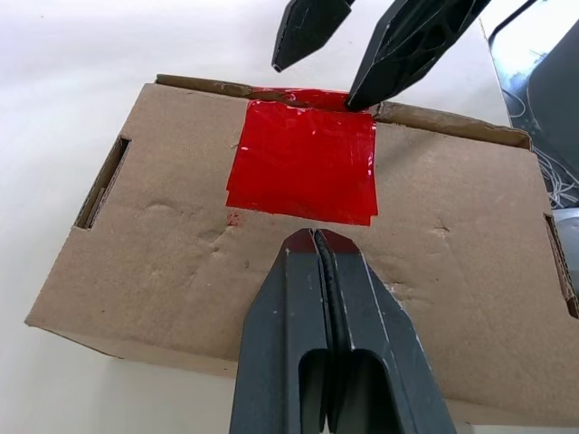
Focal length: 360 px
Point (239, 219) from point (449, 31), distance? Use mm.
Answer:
99
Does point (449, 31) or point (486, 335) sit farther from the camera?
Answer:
point (449, 31)
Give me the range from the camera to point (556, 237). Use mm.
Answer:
109
